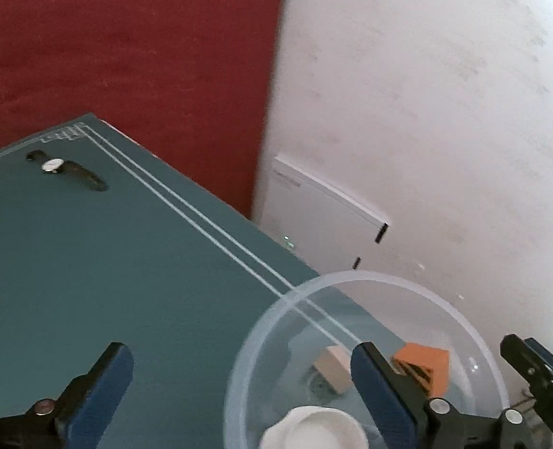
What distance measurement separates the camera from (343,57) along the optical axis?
652 millimetres

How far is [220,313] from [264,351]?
0.058 m

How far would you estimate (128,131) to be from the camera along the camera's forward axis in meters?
0.536

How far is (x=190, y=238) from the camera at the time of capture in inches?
10.17

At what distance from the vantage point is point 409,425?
60mm

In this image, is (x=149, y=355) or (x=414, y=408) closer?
(x=414, y=408)

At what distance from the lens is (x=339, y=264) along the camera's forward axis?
0.906 metres

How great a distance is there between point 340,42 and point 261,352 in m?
0.741

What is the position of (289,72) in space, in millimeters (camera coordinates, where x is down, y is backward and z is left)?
(-437, -772, -48)

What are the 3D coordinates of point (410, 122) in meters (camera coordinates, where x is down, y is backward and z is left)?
(-0.244, -0.615, -0.314)

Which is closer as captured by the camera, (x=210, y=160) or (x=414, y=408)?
(x=414, y=408)

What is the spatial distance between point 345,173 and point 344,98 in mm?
204

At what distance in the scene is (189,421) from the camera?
139mm

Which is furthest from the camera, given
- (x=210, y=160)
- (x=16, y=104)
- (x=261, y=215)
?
(x=261, y=215)

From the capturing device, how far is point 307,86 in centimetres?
75.5

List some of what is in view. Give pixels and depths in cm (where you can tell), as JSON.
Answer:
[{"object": "orange wedge", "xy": [422, 364], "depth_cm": 18.2}, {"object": "wristwatch", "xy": [65, 167], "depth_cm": 29.2}, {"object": "tan block", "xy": [332, 369], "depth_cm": 17.4}, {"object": "teal mat", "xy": [108, 270], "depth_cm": 20.8}, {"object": "clear plastic bowl", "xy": [477, 347]}]

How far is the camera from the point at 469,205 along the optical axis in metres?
0.580

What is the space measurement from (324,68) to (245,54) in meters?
0.206
